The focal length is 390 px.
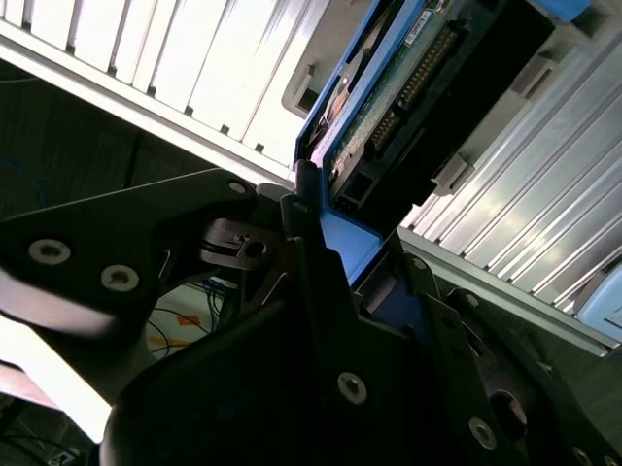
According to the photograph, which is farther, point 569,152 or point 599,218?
point 599,218

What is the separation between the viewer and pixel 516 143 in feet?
1.306

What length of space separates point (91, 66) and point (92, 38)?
26 mm

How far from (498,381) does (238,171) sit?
0.361m

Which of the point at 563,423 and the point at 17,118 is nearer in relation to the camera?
the point at 563,423

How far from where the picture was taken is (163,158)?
128.1cm

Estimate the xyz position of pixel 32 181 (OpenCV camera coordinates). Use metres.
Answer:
(-0.977, -0.176, 1.338)

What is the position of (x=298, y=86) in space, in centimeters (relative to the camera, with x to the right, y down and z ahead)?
(-1.1, -13.8, 36.5)

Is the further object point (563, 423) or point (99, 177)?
point (99, 177)

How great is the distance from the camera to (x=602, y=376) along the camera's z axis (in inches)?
71.26

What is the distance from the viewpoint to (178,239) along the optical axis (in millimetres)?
95

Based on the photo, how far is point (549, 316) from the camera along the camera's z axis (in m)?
0.524

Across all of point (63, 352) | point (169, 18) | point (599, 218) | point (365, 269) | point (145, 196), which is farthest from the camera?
point (599, 218)

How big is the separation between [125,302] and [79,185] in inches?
59.26

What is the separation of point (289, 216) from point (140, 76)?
343mm

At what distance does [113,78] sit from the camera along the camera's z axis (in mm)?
375

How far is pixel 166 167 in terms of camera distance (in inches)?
51.07

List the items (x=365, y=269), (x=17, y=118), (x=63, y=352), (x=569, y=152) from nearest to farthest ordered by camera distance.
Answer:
(x=63, y=352), (x=365, y=269), (x=569, y=152), (x=17, y=118)

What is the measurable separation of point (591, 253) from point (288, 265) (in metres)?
0.513

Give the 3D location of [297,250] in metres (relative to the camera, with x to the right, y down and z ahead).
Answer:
(-0.003, 0.005, 0.095)

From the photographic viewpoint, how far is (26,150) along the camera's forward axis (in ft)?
4.201

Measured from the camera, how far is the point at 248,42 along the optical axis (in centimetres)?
35.5
